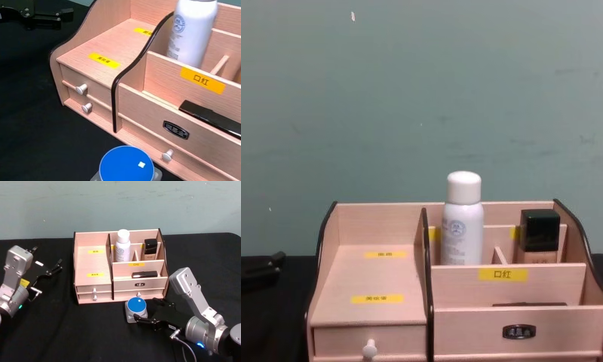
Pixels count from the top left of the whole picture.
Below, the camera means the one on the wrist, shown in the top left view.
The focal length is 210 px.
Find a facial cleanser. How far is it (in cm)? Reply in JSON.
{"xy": [193, 26], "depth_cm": 21.4}
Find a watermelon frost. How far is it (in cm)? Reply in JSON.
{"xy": [126, 180], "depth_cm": 19.7}
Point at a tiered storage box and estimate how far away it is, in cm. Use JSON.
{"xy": [125, 47], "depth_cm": 30.4}
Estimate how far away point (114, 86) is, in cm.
23.6
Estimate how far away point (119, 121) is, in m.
0.28
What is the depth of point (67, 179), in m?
0.26
